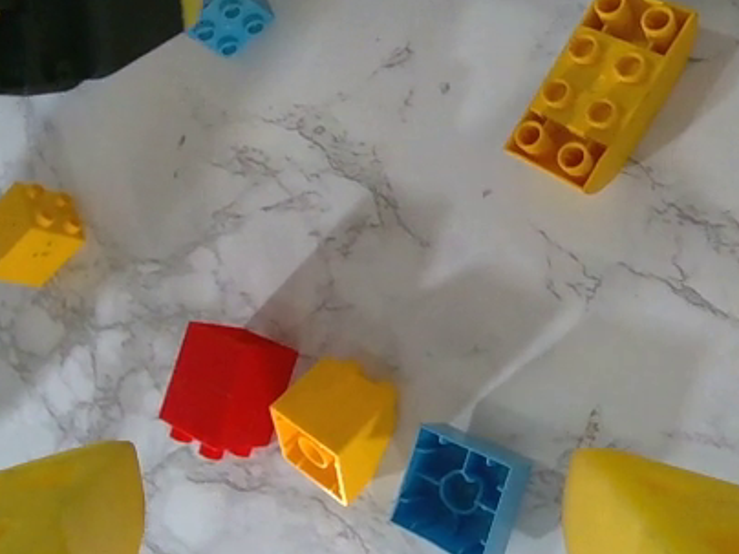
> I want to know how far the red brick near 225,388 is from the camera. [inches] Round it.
Estimated at 10 inches.
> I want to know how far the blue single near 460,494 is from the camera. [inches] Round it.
Estimated at 9 inches.
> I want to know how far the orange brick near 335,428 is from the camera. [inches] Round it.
Estimated at 9 inches.
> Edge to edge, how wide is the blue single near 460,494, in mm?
It's about 35 millimeters across.
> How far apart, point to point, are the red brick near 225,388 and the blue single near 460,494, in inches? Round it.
The distance is about 3 inches.
